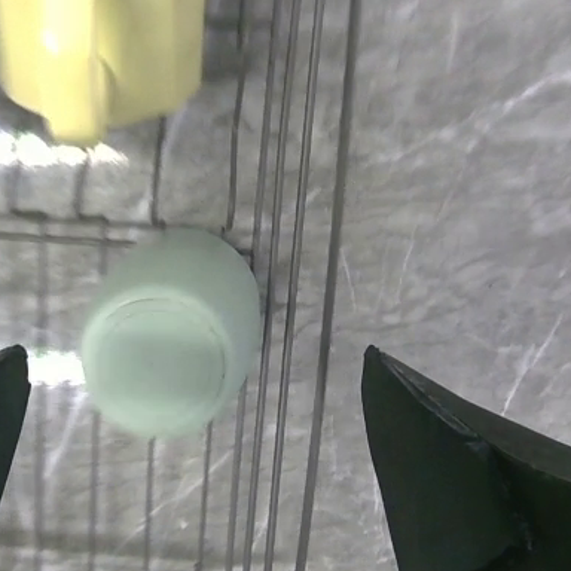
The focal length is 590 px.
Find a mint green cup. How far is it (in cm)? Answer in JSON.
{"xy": [173, 326], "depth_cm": 18.9}
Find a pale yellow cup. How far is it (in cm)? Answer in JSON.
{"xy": [92, 21], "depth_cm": 16.2}
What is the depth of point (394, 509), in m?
0.121
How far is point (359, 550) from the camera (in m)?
0.342
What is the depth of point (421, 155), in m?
0.307
